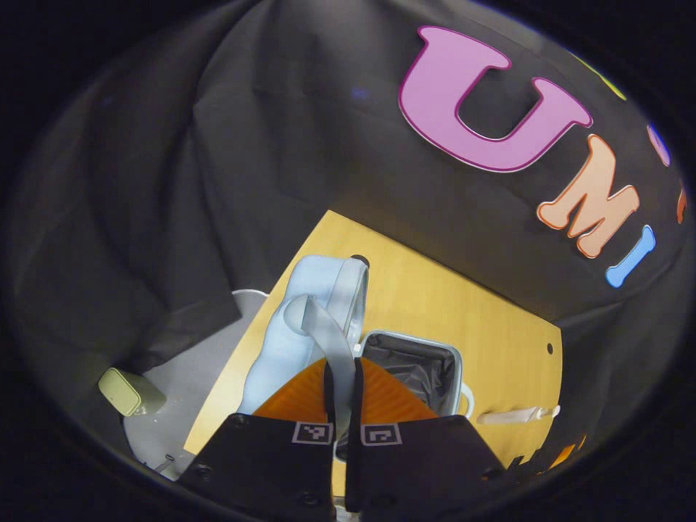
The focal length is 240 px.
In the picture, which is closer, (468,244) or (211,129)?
(211,129)

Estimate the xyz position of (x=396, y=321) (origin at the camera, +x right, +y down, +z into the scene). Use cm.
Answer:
(10.8, 15.2, 48.8)

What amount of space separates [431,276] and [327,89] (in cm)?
56.5

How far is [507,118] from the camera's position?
238 millimetres

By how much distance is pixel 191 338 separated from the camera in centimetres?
80.5

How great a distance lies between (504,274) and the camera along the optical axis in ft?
1.800

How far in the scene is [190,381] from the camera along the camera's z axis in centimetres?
73.5

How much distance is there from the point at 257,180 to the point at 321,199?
0.190m

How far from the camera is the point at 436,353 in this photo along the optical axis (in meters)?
0.386

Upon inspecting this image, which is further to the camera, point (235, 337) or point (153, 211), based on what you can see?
point (235, 337)

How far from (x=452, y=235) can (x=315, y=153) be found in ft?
1.294

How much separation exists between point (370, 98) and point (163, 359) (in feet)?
4.246

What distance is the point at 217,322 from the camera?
88.8cm

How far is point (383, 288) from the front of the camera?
0.533 metres

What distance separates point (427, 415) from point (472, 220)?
498 millimetres

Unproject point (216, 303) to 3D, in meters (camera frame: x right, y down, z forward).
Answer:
(-0.544, 0.197, 0.835)

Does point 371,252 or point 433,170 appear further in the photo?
point 371,252

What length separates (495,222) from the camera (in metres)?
0.437

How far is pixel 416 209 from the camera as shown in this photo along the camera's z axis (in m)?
0.508

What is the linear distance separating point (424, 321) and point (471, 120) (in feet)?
1.590

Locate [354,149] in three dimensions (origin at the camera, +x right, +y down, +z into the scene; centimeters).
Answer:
(1.4, -26.3, 43.2)

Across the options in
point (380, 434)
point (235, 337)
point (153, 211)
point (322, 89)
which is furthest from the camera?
point (235, 337)

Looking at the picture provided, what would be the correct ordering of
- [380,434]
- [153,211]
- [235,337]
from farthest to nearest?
[235,337]
[153,211]
[380,434]
